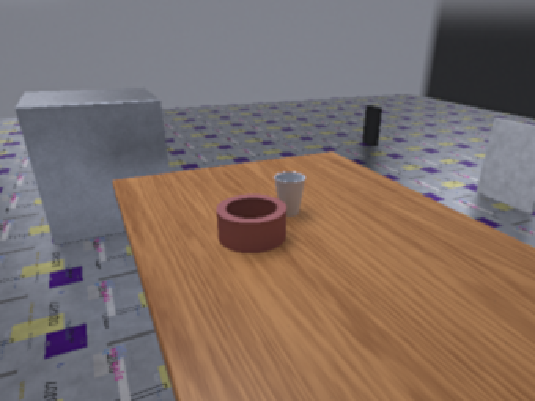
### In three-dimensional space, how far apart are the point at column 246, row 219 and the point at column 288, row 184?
approximately 12cm

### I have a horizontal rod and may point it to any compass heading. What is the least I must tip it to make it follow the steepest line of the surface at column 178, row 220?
approximately 0 degrees

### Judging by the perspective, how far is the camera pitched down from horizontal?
approximately 23 degrees

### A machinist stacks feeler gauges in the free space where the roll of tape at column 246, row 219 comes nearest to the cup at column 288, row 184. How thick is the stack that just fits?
approximately 3cm

